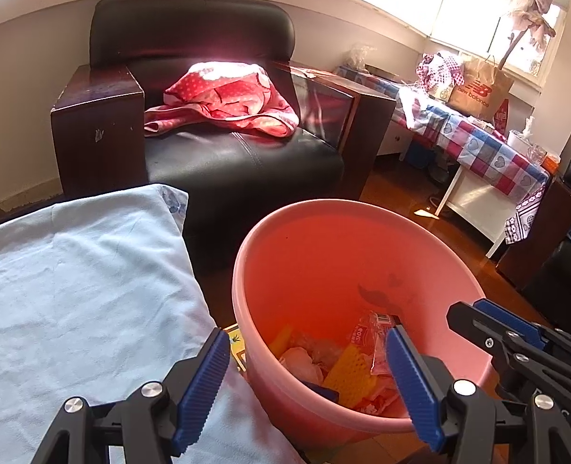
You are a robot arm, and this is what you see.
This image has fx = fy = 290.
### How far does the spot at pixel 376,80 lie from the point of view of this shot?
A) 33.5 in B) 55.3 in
B)

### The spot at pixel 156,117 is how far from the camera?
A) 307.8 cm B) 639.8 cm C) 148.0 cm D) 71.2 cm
D)

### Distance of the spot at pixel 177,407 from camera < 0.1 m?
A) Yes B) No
A)

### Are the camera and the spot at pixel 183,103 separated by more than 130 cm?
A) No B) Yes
A)

